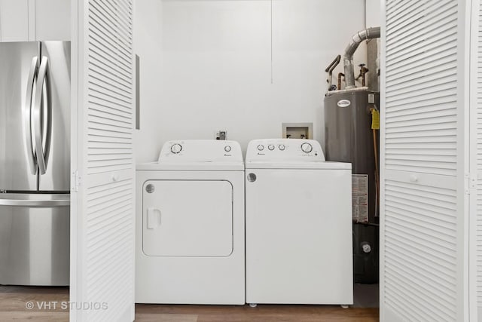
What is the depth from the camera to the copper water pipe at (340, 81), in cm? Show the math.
Opposite edges: (341, 72), (340, 89)
Real size across the view ≈ 14.7 cm
Apparent size = √((341 - 340)² + (89 - 72)²) = 17 px
Focal length ≈ 290 px
Depth = focal length × real size / apparent size = 290 × 14.7 / 17 = 250.8 cm
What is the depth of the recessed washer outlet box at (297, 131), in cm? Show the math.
Opposite edges: (282, 131), (313, 130)
Real size across the view ≈ 27.6 cm
Apparent size = √((313 - 282)² + (131 - 130)²) = 31 px
Depth = focal length × real size / apparent size = 290 × 27.6 / 31 = 258.2 cm
